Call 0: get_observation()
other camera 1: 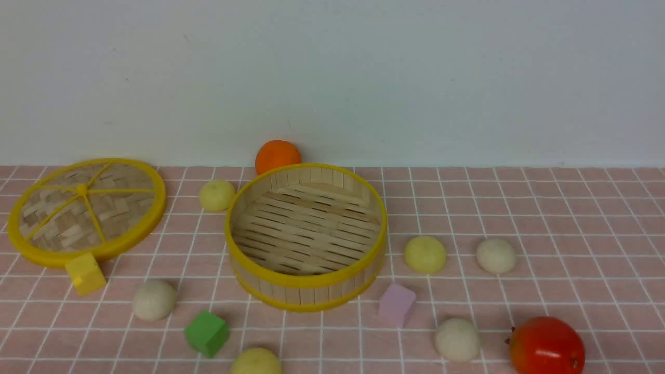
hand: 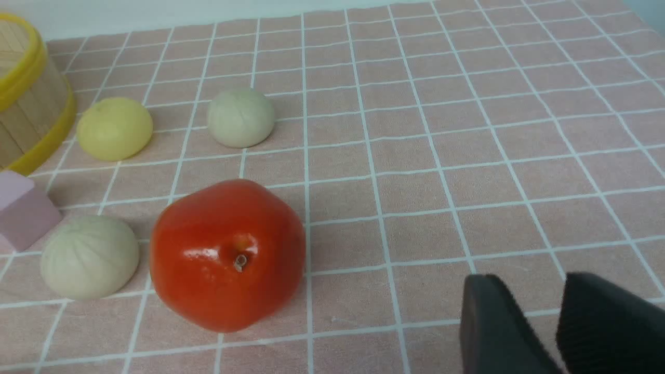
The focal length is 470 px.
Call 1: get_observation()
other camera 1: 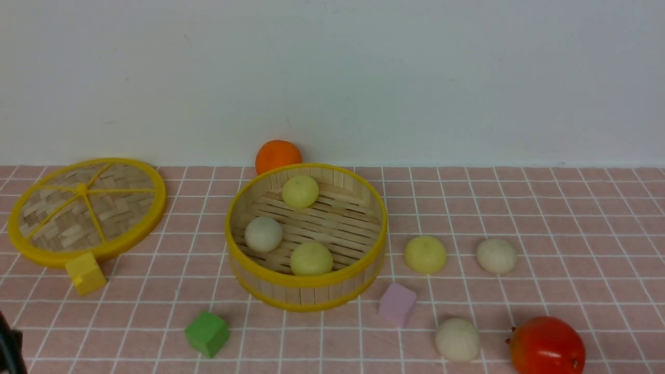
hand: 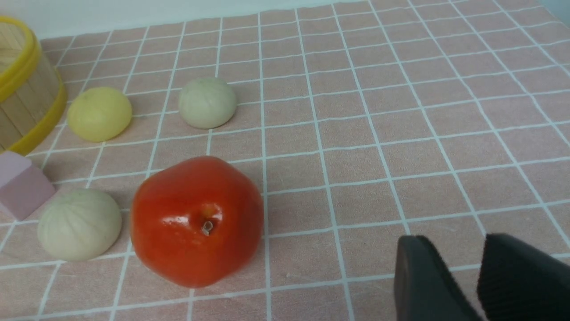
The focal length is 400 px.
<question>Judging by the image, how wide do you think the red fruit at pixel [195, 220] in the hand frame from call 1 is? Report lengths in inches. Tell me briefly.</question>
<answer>Best guess: 3.0 inches.</answer>
